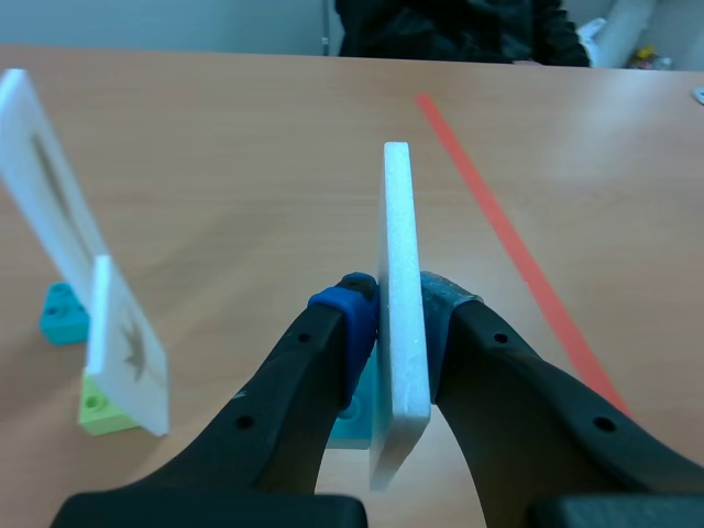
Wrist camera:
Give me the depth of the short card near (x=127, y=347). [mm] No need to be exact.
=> 186 millimetres
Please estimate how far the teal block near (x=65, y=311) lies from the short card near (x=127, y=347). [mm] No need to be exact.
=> 84 millimetres
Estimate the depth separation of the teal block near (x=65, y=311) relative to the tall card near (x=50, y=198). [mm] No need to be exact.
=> 61 millimetres
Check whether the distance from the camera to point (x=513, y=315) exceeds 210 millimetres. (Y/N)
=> Y
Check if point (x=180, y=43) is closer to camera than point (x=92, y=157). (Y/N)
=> N
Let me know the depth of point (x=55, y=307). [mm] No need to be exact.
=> 240 millimetres
